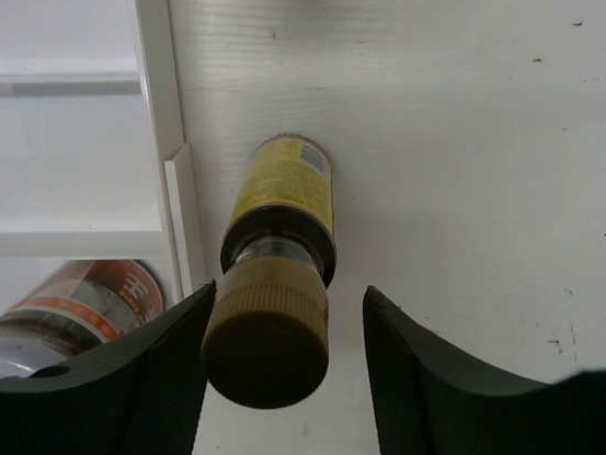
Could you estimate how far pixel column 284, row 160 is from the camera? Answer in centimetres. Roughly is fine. Pixel column 284, row 160 sits about 17 cm away.
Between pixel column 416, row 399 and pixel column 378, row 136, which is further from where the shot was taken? Pixel column 378, row 136 is farther.
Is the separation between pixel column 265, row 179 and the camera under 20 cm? yes
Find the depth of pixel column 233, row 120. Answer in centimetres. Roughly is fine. Depth: 22 cm.
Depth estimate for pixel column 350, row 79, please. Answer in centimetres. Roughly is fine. About 21 cm from the camera.
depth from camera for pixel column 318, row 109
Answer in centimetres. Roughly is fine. Its depth is about 22 cm.
